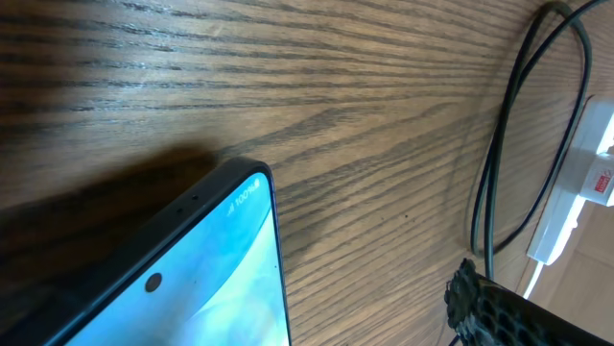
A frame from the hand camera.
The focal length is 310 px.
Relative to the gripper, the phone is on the left.
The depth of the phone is 70 mm.
